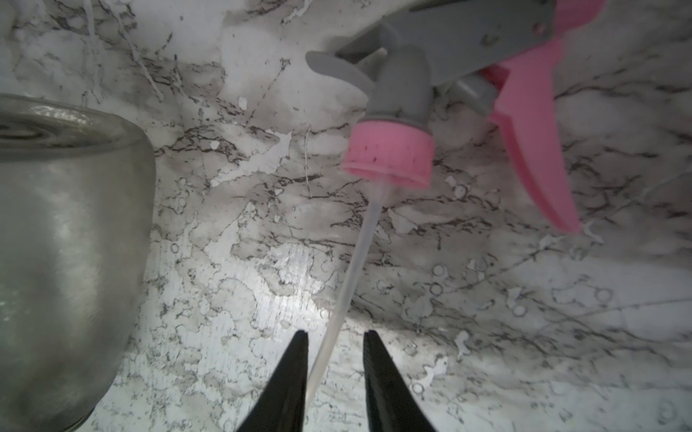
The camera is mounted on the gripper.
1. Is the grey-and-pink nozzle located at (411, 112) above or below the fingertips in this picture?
above
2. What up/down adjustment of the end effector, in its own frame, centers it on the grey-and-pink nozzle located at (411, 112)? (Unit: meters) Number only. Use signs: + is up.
0.079
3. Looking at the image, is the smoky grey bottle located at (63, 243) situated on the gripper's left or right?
left
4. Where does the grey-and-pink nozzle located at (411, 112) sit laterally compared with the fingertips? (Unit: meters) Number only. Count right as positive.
0.023
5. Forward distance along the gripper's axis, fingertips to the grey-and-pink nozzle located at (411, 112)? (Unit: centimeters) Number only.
1.9
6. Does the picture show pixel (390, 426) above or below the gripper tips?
below
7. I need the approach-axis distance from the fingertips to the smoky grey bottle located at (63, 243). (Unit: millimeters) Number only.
15
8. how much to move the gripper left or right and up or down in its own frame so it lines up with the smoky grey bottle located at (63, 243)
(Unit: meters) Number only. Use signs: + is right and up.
[-0.107, 0.035]
